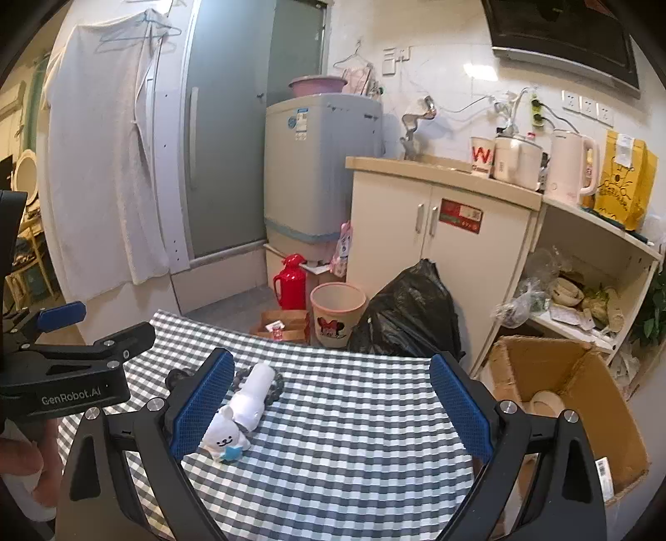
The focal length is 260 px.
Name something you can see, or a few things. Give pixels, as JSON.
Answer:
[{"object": "open cardboard box", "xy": [553, 387]}]

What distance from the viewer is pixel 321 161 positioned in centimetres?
97.3

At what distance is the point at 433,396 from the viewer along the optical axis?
0.321 m

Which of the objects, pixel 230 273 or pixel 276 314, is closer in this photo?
pixel 276 314

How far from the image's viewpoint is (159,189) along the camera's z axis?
37.24 inches

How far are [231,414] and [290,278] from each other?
2.882 feet

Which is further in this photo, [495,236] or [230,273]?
[230,273]

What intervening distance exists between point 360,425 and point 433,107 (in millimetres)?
1163

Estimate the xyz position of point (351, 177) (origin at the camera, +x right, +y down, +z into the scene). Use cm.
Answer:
(8.4, -45.9, 109.5)

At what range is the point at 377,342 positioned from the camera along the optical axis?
2.796ft

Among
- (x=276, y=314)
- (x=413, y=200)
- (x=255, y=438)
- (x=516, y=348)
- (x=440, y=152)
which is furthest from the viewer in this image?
(x=440, y=152)

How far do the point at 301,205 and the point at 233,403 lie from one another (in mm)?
971

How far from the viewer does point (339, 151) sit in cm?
100.5

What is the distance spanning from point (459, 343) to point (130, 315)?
1.468 meters

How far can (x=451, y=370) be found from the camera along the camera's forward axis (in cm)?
9.3

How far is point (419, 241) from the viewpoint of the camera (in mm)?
861

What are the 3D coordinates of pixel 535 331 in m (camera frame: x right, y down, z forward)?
(0.912, 0.232, 0.881)

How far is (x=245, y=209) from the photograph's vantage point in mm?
1332
